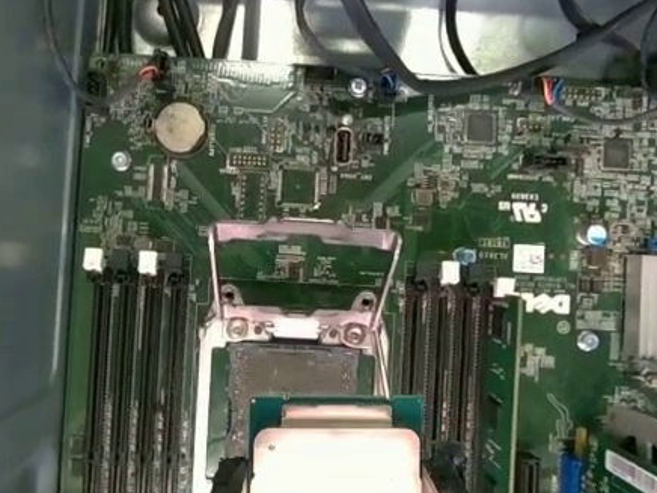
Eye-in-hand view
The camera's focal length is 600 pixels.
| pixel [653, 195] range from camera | 25.5 cm. |
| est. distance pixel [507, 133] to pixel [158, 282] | 15.5 cm. |
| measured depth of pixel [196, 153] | 24.1 cm. |
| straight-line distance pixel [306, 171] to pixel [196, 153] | 4.5 cm. |
